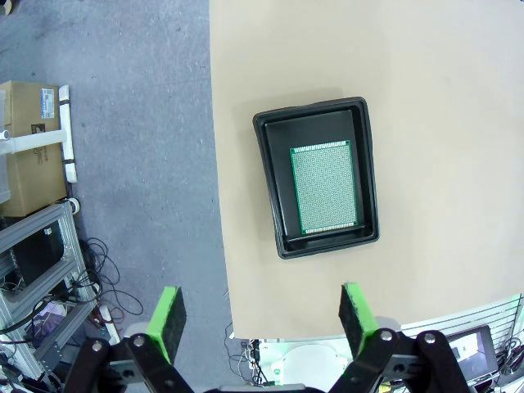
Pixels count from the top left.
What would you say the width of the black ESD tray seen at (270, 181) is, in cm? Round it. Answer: Roughly 13 cm.
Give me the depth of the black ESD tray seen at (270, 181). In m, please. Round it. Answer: About 0.35 m.
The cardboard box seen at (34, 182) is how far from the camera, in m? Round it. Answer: Looks like 1.06 m.
